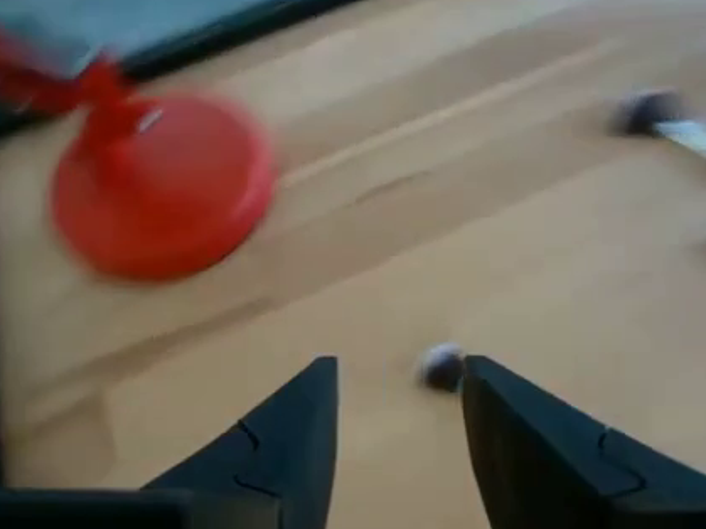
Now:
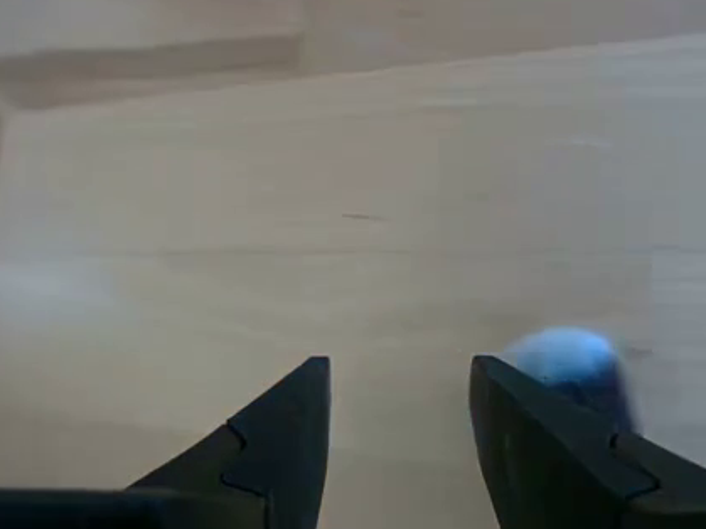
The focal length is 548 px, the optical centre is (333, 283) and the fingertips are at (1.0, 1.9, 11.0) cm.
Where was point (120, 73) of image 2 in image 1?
[174, 342]
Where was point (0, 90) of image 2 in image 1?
[92, 380]
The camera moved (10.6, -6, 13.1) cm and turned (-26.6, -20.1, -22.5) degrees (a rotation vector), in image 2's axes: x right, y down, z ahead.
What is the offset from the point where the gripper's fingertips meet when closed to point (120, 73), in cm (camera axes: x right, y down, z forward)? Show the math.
Same point in image 1: (174, 342)
Lens distortion: small
Without the rotation = (174, 342) rotated by (26.6, 20.1, 22.5) degrees = (406, 54)
Shift in x = 406 − 120 = 286 px
Pixels from centre = 406 − 333 = 73 px
Depth = (focal length × move right − pixels from centre × move ahead) ÷ shift = (548 × 10.6 − 73 × 13.1) ÷ 286 = (5808.8 − 956.3) ÷ 286 = 4852.5 ÷ 286 = 17.0 cm
Right of the camera = (x − centre x) × depth ÷ focal length = (120 − 333) × 17.0 ÷ 548 = -6.6 cm
Down from the camera = (y − centre y) × depth ÷ focal length = (73 − 283) × 17.0 ÷ 548 = -6.5 cm
From the fingertips = (right, down, depth) − fingertips = (-6.6, -6.5, 17.0) − (1.0, 1.9, 11.0) = (-7.6, -8.4, 6.0) cm
Between the fingers? no
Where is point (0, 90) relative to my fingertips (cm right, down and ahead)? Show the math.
Same point in image 1: (92, 380)
Lens distortion: small
Without the rotation = (92, 380) rotated by (26.6, 20.1, 22.5) degrees = (322, 65)
Shift in x = 322 − 0 = 322 px
Pixels from centre = 322 − 333 = -11 px
Depth = (focal length × move right − pixels from centre × move ahead) ÷ shift = (548 × 10.6 − (-11) × 13.1) ÷ 322 = (5808.8 − (-144.1)) ÷ 322 = 5952.9 ÷ 322 = 18.5 cm
Right of the camera ≈ -11.4 cm
Down from the camera ≈ -6.6 cm
From the fingertips = (right, down, depth) − fingertips = (-11.4, -6.6, 18.5) − (1.0, 1.9, 11.0) = (-12.4, -8.5, 7.5) cm
Between the fingers? no
